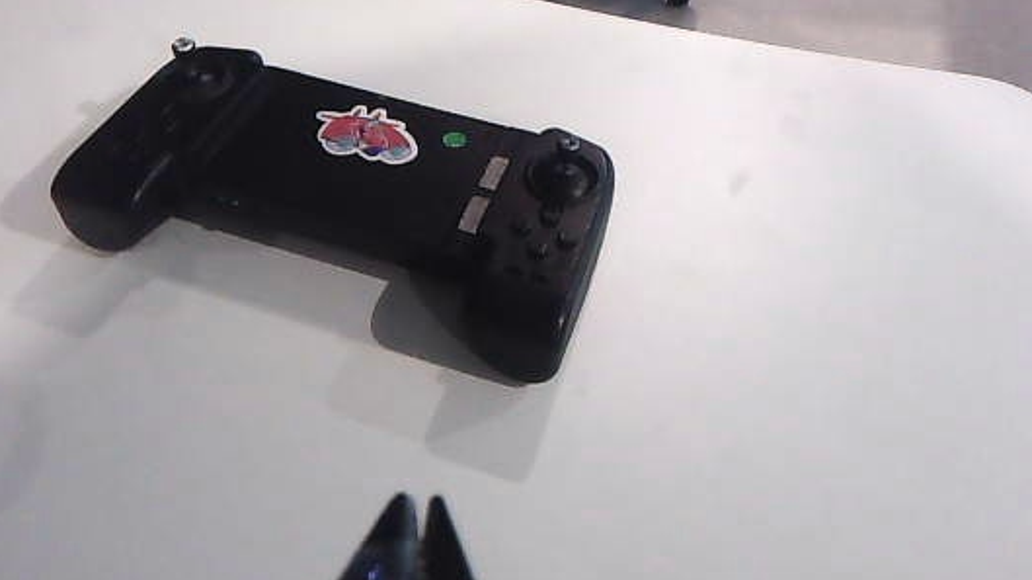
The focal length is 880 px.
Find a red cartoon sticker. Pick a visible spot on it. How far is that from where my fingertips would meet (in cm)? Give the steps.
Where the fingertips would meet: pixel (416, 508), depth: about 9.6 cm
Red cartoon sticker: pixel (377, 137), depth: about 38.9 cm
Ahead = object depth - fingertip depth = 38.9 - 9.6 = 29.3 cm
Right of the fingertips: about -4.5 cm
Down from the fingertips: about -4.8 cm
Distance = sqrt(ahead^2 + right^2 + down^2) = sqrt(29.3^2 + (-4.5)^2 + (-4.8)^2) = 30.0 cm
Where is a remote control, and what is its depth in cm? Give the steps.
Pixel: (246, 147)
Opposite edges: (107, 120), (591, 271)
Size in the image = sqrt((591 - 107)^2 + (271 - 120)^2) = 507 px
Actual size: about 21.2 cm
Depth = focal length * actual size / size in the image = 880 * 21.2 / 507 = 36.8 cm
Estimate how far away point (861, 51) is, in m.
1.612
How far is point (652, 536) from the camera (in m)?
0.297
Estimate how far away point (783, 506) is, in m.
0.305
